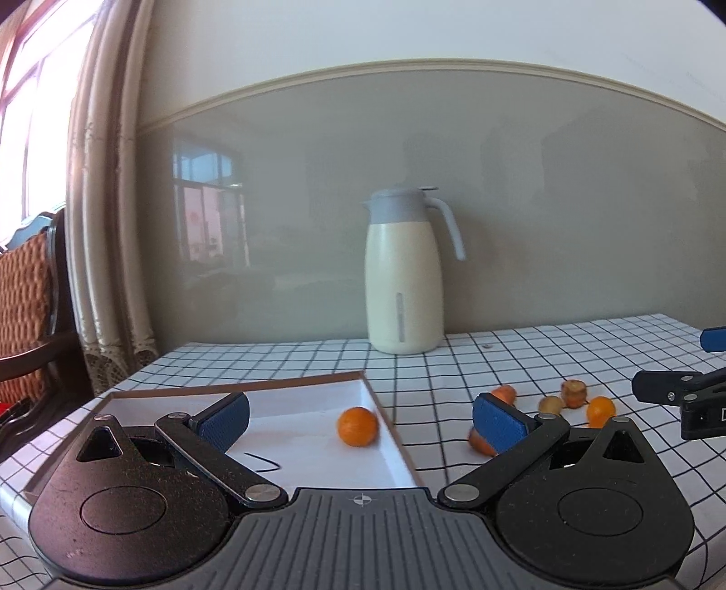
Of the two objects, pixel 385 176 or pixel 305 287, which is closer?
pixel 385 176

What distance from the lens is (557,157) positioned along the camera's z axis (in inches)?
21.95

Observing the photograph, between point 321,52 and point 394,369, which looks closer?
point 394,369

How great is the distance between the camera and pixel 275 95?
59.2cm

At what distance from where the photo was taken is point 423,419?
1.172 feet

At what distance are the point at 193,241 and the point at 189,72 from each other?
44.5 cm

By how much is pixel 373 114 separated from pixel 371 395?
0.532 metres

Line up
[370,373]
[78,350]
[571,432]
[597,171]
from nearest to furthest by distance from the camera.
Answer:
[571,432] < [370,373] < [597,171] < [78,350]

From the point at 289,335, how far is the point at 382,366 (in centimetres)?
25.5

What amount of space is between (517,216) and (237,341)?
63.7 centimetres

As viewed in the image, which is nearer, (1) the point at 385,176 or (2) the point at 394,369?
(2) the point at 394,369

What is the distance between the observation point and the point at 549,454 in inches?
2.95

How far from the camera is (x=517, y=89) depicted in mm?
536

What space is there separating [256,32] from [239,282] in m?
0.605

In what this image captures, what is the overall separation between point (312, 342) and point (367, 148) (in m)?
0.391

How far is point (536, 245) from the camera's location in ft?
1.977

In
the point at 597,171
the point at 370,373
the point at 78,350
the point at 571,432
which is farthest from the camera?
the point at 78,350

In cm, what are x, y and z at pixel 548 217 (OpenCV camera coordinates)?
(37.0, -19.2, 58.8)

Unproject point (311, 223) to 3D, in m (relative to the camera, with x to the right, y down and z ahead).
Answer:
(-0.099, -0.175, 0.640)

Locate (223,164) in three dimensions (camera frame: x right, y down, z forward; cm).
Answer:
(-29.7, -31.9, 63.2)

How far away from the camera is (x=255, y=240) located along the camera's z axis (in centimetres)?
65.8

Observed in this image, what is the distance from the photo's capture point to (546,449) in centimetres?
7.4

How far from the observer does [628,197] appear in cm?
55.0
